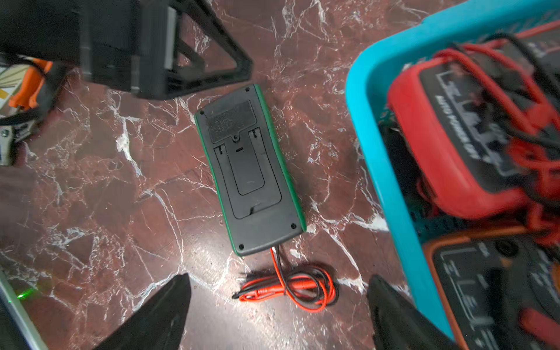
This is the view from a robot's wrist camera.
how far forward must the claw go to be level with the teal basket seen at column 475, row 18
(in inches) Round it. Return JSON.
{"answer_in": 4}

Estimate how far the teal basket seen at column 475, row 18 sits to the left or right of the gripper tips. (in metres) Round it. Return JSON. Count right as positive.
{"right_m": 0.13}

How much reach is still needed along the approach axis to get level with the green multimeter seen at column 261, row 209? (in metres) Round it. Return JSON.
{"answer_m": 0.10}

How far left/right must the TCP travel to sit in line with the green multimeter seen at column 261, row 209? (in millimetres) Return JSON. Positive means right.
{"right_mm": -15}

